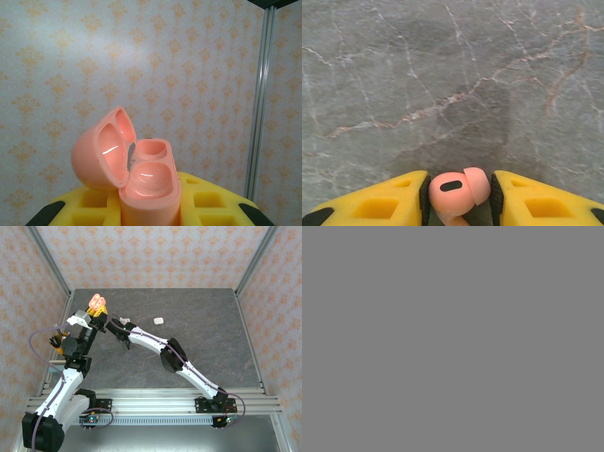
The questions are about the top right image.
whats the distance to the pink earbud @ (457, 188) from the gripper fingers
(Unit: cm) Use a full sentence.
The gap between the jaw tips and the pink earbud @ (457, 188) is about 0.7 centimetres.
